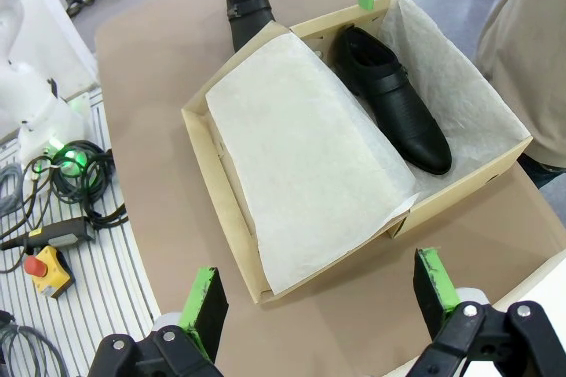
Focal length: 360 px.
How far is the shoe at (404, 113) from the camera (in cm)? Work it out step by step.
True size ≈ 24.7 cm
Edge pixels: (342, 33), (448, 170)
Size in the image = √((448 − 342)² + (170 − 33)²) = 173 px
Distance = focal length × true size ÷ size in the image = 360 × 24.7 ÷ 173 = 51.4 cm
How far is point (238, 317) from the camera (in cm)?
45.1
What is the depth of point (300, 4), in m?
0.723
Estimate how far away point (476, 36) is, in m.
1.673
